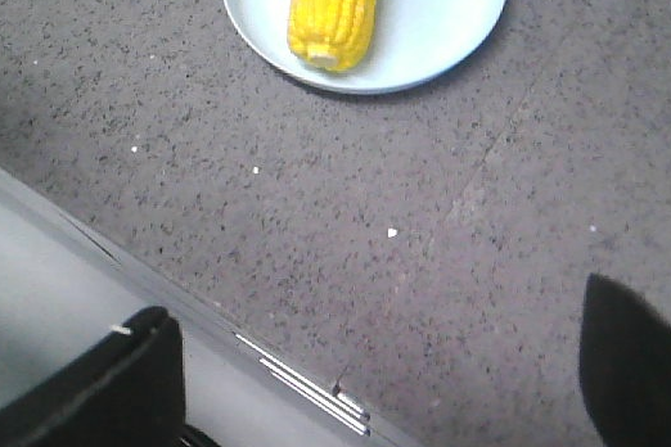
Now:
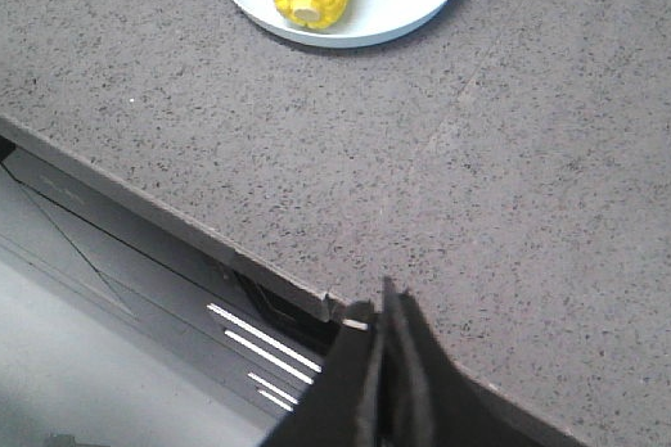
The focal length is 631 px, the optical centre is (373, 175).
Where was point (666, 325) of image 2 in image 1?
out of view
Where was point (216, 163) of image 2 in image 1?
[223, 227]
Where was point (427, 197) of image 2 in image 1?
[447, 276]
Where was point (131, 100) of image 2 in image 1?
[133, 149]
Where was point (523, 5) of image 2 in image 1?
[563, 44]
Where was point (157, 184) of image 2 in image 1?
[160, 249]
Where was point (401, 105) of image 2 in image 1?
[423, 165]
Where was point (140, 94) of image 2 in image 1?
[143, 142]
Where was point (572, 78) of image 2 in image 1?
[613, 138]
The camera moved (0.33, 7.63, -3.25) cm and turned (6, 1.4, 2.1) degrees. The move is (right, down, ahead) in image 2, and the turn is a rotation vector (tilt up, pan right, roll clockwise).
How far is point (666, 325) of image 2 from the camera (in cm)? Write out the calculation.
Match in image 1: out of view, so can't triangulate
Depth ≈ 33.1 cm
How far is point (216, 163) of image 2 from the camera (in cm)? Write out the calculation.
Match in image 1: (223, 227)
Lens distortion: small
Corrected for the turn = (223, 227) rotated by (-6, -1.4, -2.1) degrees = (208, 301)
Disparity in y = 301 - 163 = 138 px
Pixels from centre = 301 - 175 = 126 px
Depth = (focal length * move down - pixels from centre * move ahead) / disparity = (631 * 7.63 - 126 * (-3.25)) / 138 = (4814.53 - (-409.5)) / 138 = 5224.03 / 138 = 37.9 cm
